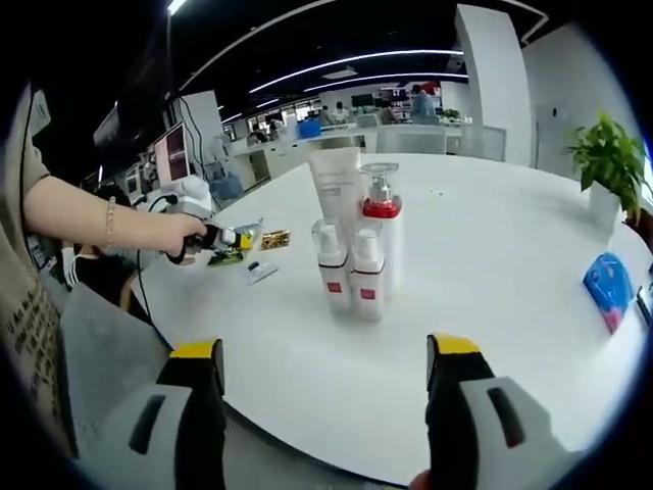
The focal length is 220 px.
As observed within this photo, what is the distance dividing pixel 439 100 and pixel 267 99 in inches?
176.63

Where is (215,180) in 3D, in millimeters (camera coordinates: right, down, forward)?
(-1962, -1159, 3397)

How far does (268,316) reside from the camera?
0.914ft

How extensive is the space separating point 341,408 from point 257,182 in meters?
4.089

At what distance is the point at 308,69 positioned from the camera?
376.5 centimetres

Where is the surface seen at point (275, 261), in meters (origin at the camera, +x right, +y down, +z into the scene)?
(-0.089, 0.032, 0.387)

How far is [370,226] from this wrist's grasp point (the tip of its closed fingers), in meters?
0.102

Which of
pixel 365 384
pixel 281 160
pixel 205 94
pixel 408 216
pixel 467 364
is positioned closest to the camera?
pixel 467 364

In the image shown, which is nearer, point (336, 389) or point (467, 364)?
point (467, 364)

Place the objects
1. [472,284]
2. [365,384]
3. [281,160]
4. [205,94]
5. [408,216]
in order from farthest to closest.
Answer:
1. [205,94]
2. [281,160]
3. [408,216]
4. [472,284]
5. [365,384]

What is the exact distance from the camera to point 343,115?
4.483 m

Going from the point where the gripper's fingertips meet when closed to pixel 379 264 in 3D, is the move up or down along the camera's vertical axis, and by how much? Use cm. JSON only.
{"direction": "up", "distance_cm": 3.6}

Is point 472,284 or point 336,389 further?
point 472,284

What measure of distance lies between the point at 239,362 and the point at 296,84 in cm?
605.3

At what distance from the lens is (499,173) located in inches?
23.61

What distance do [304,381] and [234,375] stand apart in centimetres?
8.8

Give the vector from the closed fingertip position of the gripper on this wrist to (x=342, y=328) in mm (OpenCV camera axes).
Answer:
(10, 45, 116)

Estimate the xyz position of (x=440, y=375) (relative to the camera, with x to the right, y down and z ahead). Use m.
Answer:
(0.048, 0.055, 0.068)

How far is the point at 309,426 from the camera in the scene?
0.147 meters

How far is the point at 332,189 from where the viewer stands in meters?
0.227

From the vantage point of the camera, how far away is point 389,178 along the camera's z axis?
0.634 feet

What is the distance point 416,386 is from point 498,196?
1.826 feet

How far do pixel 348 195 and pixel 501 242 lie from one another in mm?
314

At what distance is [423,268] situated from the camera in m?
0.297

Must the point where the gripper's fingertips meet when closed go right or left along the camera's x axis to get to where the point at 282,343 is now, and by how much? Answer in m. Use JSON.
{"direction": "left", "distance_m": 0.063}

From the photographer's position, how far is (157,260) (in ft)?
1.635

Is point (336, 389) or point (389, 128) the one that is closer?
point (336, 389)
